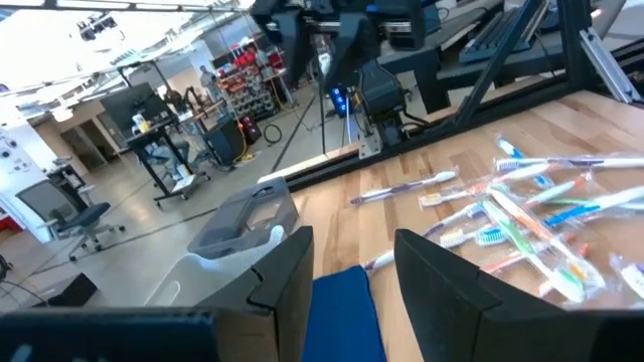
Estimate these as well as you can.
the spot at (x=121, y=39) camera depth = 15.7ft
depth order the spot at (x=102, y=76) vs the spot at (x=129, y=262) - farther = the spot at (x=102, y=76)
the spot at (x=431, y=127) or the spot at (x=304, y=264) nearer camera = the spot at (x=304, y=264)
the spot at (x=151, y=94) camera depth = 12.5ft
estimated depth of the spot at (x=131, y=99) = 12.1ft
